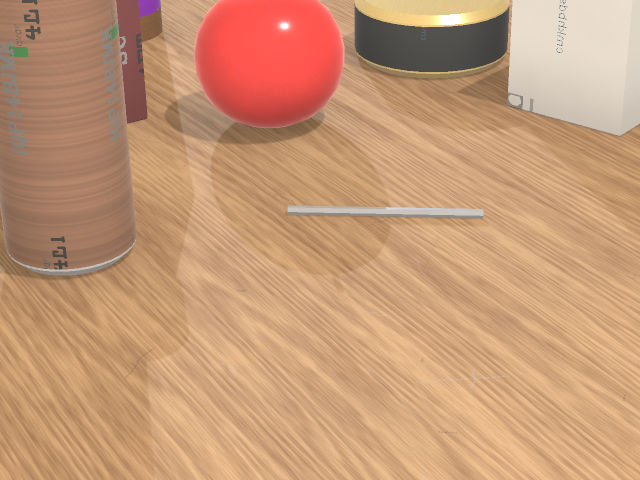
In camera coordinates, the can at (431, 36) has a depth of 71.6 centimetres.
In camera coordinates, the spot at (520, 115) has a depth of 68.3 centimetres.
Between the spot at (429, 69) and the spot at (589, 365), the greater distance from the camera belongs to the spot at (429, 69).
Of the two, the spot at (96, 457) and the spot at (159, 178), the one nearest the camera is the spot at (96, 457).
From where the picture was taken, the spot at (499, 91) is about 71.2 centimetres away.
